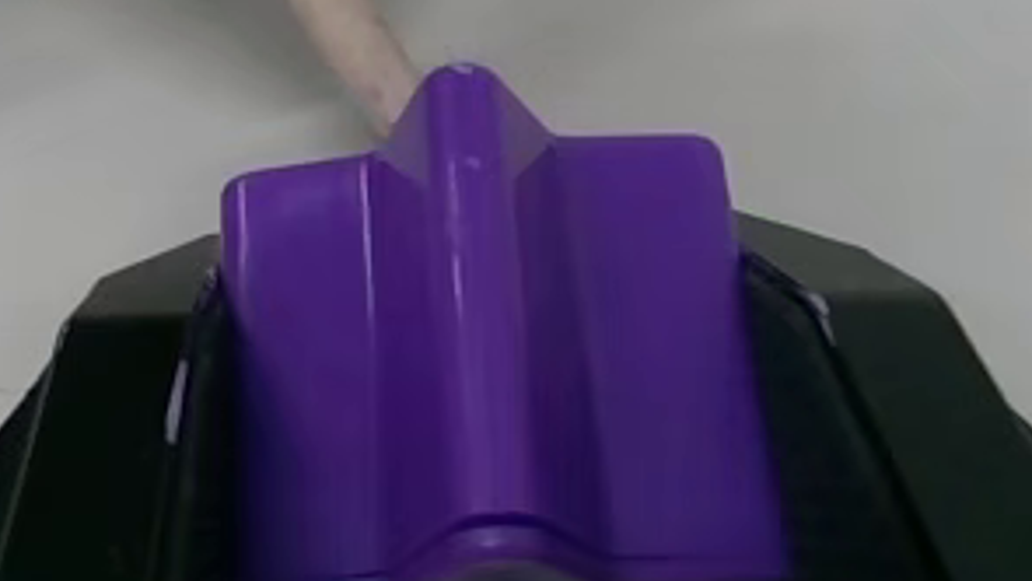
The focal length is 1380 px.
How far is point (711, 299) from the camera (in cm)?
8.0
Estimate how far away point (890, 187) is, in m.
0.102
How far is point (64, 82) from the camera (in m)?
0.118
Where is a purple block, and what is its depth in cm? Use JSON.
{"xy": [498, 421], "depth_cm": 6.9}
